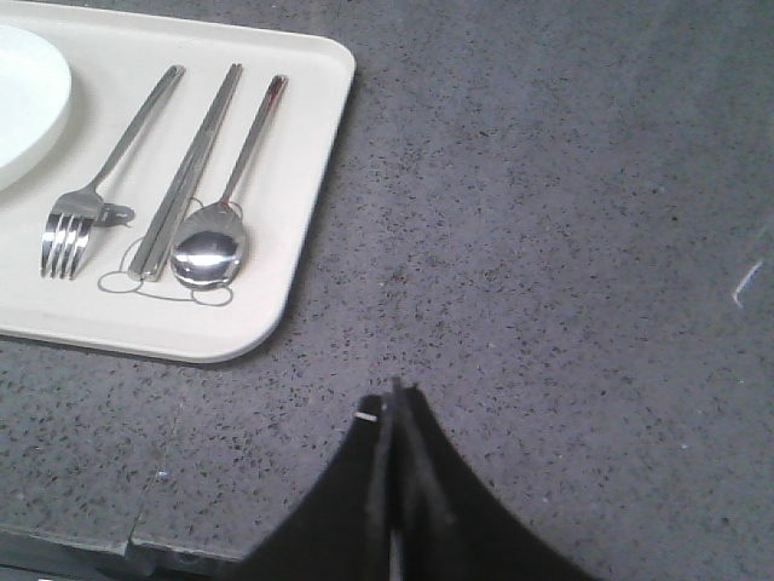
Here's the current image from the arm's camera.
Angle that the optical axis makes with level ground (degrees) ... 53
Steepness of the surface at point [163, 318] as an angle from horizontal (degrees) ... 4
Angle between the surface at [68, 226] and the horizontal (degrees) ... 16
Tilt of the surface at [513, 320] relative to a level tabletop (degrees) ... 0
